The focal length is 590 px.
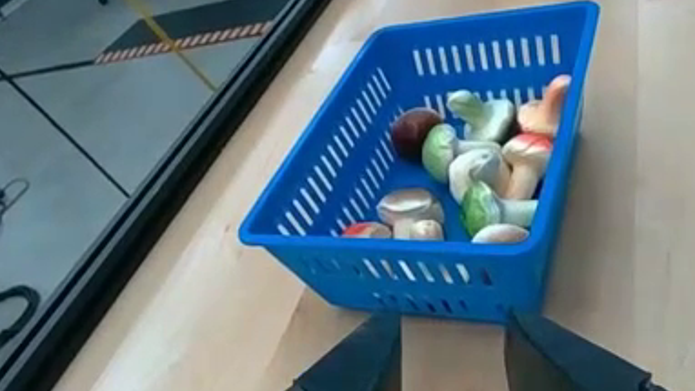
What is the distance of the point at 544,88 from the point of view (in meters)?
0.283

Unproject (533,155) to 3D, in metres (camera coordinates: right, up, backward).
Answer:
(0.078, 0.017, -0.243)

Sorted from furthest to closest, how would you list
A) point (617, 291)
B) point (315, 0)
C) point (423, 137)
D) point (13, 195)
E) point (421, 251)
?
1. point (13, 195)
2. point (315, 0)
3. point (423, 137)
4. point (617, 291)
5. point (421, 251)

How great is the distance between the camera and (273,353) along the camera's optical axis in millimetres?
249

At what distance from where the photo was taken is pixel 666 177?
240 mm

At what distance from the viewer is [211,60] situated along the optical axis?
9.184 feet

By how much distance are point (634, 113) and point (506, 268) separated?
15.0cm

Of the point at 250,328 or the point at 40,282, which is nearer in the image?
the point at 250,328

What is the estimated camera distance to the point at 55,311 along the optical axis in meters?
0.302

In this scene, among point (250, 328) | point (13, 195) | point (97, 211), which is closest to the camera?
point (250, 328)

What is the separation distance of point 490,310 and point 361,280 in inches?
1.91

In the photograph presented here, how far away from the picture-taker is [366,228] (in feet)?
0.798

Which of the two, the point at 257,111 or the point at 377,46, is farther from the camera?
the point at 257,111

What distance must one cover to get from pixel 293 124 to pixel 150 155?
2.087m

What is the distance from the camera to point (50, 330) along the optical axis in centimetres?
28.8

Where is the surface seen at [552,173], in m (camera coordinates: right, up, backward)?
(0.065, 0.007, -0.184)

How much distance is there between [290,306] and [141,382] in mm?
74

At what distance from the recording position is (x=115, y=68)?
324.1 centimetres

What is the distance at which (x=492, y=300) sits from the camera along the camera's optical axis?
199 millimetres

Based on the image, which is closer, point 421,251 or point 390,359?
point 390,359

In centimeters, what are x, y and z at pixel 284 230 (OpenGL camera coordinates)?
(-2.4, -1.4, -23.8)

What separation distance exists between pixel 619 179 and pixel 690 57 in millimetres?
98
